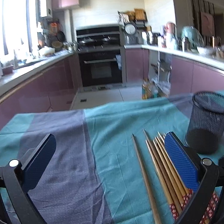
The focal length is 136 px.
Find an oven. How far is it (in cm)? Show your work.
Location: (102, 68)
Edge pixels: (81, 70), (121, 65)
Size in pixels = sqrt((121 - 81)**2 + (70 - 65)**2) = 40 px
True size ~ 73.4 cm
Depth = focal length * true size / size in pixels = 136 * 73.4 / 40 = 249.6 cm
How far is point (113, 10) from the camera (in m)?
2.451
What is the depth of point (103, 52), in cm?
230.8
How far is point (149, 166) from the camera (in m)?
0.201
